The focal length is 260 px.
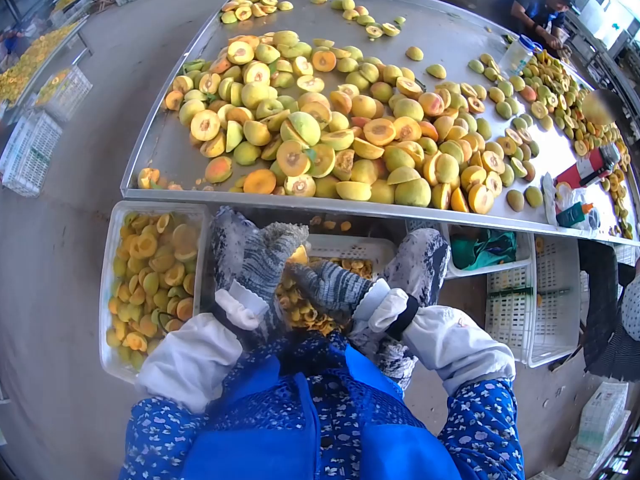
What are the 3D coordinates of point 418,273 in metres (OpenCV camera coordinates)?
(0.167, 0.058, 0.418)

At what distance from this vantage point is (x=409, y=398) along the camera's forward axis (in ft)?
2.543

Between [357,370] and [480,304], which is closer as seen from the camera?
[357,370]

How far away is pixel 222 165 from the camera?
48.8 centimetres

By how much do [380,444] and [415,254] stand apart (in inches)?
12.69

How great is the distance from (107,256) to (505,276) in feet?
4.551

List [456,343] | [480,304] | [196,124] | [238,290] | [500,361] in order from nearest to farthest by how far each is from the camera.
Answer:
[500,361], [456,343], [238,290], [196,124], [480,304]

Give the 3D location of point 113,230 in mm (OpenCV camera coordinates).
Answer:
(-665, -21, 638)

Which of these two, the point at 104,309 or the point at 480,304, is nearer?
the point at 104,309

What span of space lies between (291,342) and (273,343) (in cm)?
3.5

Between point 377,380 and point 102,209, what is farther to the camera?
point 102,209

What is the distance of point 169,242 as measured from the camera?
64.1 cm

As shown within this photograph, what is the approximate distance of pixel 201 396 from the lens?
26.6 cm

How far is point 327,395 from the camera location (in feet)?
0.930

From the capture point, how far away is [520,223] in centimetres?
46.9

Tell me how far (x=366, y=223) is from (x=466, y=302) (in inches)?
20.15

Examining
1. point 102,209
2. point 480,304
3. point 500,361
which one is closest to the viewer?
point 500,361

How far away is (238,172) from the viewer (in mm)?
515

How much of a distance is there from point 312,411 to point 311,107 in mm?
492

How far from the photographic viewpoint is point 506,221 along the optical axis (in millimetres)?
471

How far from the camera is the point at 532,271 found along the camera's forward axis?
0.617 metres

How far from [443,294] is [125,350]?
1.154 m

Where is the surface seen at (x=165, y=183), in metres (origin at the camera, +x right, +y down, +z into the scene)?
(-0.355, -0.127, 0.510)
